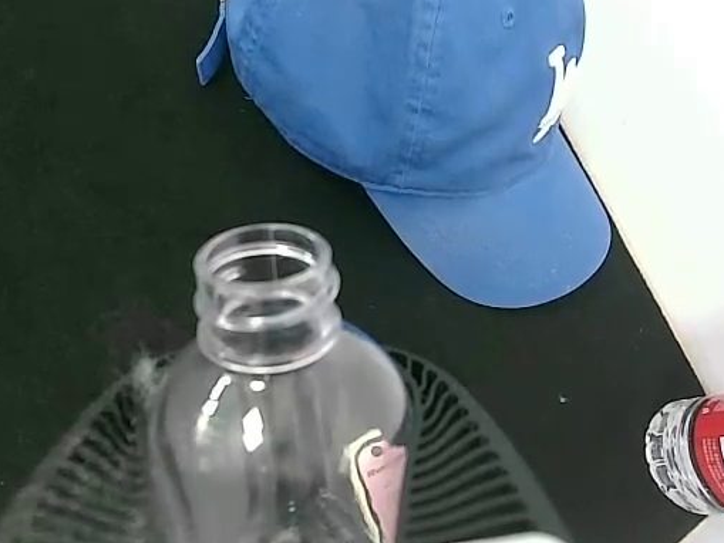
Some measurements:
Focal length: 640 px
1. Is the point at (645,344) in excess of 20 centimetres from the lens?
Yes.
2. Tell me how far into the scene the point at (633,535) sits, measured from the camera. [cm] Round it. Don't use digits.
Thirty-five centimetres.
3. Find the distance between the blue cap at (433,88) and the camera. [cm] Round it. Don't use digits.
Twenty-eight centimetres.
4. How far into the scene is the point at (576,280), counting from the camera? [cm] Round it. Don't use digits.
Thirty-six centimetres.
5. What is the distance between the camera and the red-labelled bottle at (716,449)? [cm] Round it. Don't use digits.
Thirty-two centimetres.
